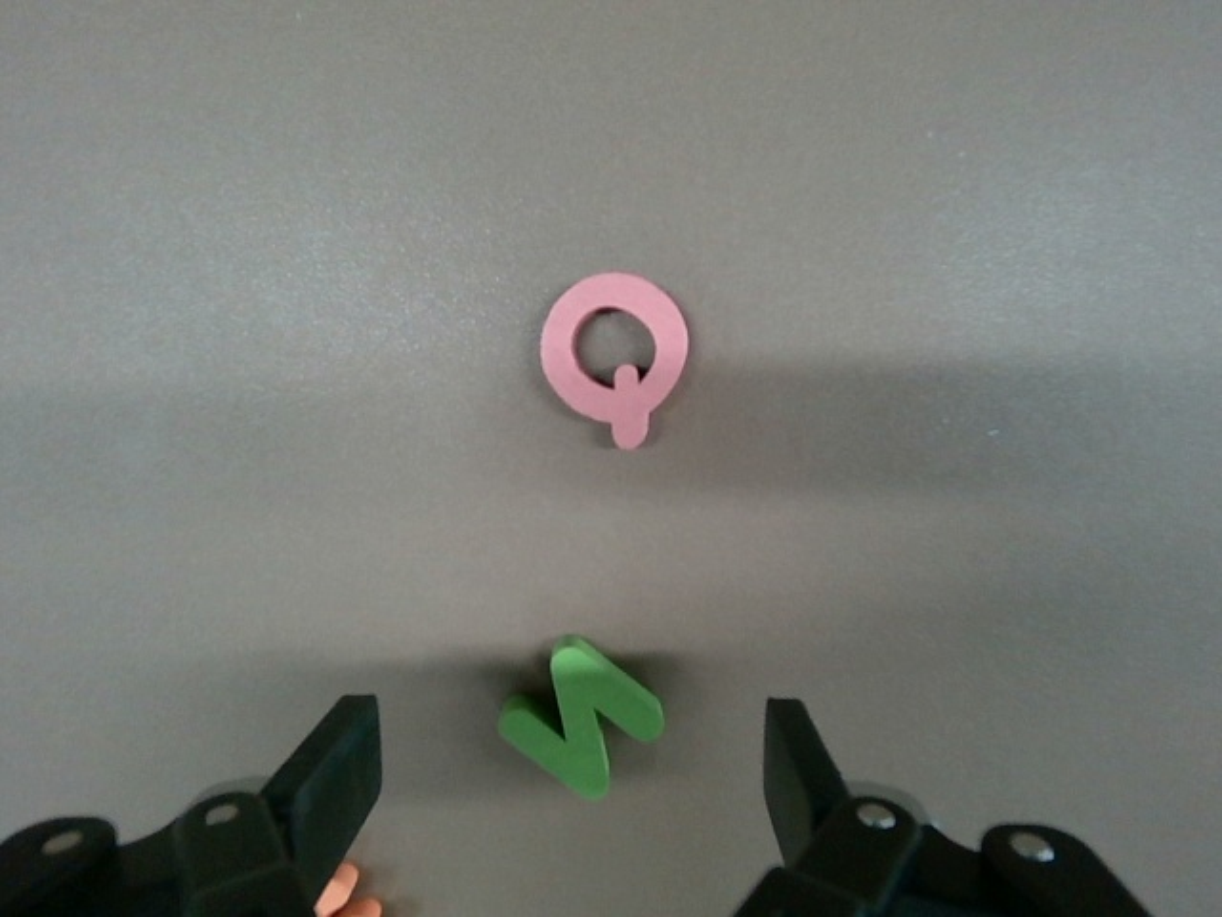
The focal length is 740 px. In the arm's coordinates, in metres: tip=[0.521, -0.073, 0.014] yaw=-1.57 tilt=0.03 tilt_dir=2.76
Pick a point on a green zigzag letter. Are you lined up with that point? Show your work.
Green zigzag letter: at (592, 686)
Spot straight below the gripper: (574, 718)
Offset right in the image: about 0.004 m
Offset up in the image: about 0.008 m
Image right, in the arm's axes = (cos(yaw), sin(yaw)) = (cos(-1.57), sin(-1.57)) = (0.001, -1.000)
Image up, in the arm's axes = (-sin(yaw), cos(yaw)) = (1.000, 0.001)
Move = offset right * image right + offset up * image up = 0.004 * (0.001, -1.000) + 0.008 * (1.000, 0.001) = (0.008, -0.004) m
Target = tip + move = (0.521, -0.073) + (0.008, -0.004) = (0.529, -0.077) m
Length of the move = sqrt(0.008^2 + (-0.004)^2) = 0.009 m
Lined up (within 0.02 m)? 0.009 < 0.02, so yes
